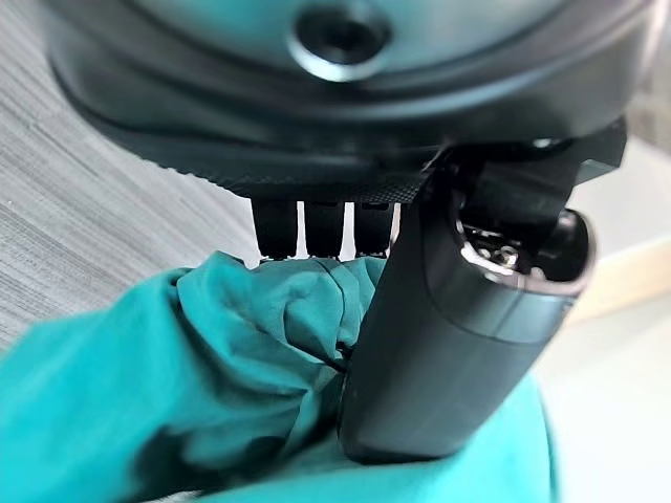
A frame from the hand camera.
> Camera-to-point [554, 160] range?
~2.5 inches.
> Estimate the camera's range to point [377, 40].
~1.8 inches.
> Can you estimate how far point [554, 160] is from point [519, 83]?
~0.8 inches.
